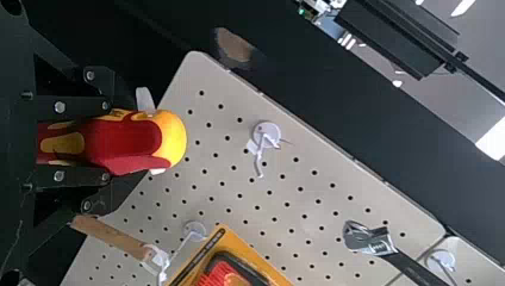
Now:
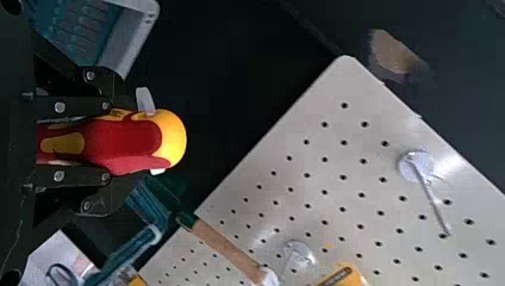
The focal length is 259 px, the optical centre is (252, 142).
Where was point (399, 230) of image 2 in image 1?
[269, 192]
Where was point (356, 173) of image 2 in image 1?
[224, 149]
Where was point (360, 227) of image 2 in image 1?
[239, 196]
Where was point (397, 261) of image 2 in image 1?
[274, 219]
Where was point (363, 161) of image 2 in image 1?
[227, 138]
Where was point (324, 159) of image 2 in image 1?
[197, 142]
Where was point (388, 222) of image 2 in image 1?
[259, 186]
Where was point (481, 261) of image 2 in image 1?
[332, 203]
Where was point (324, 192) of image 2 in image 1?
[204, 171]
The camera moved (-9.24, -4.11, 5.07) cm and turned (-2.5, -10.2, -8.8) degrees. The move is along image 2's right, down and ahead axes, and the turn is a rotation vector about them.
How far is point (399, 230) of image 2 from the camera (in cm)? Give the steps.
In image 1: (269, 192)
Lens distortion: small
With the camera's turn undone = (269, 192) rotated by (2.5, 10.2, 8.8) degrees = (309, 187)
Parallax in x = 309 - 399 = -90 px
Pixels from centre = 309 - 252 = 57 px
Depth = (focal length · move right - pixels from centre · move ahead) / parallax = (259 · (-9.24) - 57 · 5.07) / (-90) = (-2393.16 - 288.99) / (-90) = -2682.15 / (-90) = 29.8 cm
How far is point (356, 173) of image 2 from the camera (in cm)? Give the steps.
In image 1: (224, 149)
Lens distortion: small
With the camera's turn undone = (224, 149) rotated by (2.5, 10.2, 8.8) degrees = (270, 137)
Parallax in x = 270 - 356 = -86 px
Pixels from centre = 270 - 252 = 18 px
Depth = (focal length · move right - pixels from centre · move ahead) / parallax = (259 · (-9.24) - 18 · 5.07) / (-86) = (-2393.16 - 91.26) / (-86) = -2484.42 / (-86) = 28.9 cm
